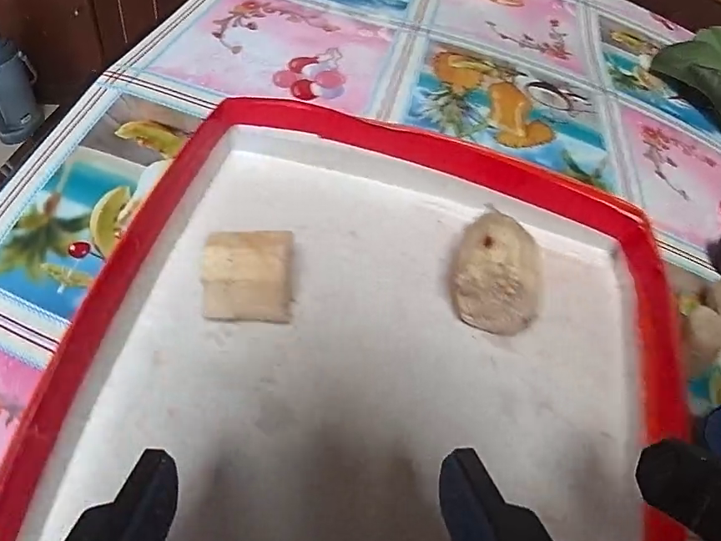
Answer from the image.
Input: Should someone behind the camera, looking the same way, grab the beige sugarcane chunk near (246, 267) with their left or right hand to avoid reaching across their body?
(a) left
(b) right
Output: a
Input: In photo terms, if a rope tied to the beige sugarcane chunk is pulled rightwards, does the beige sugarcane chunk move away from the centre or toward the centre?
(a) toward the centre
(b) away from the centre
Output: a
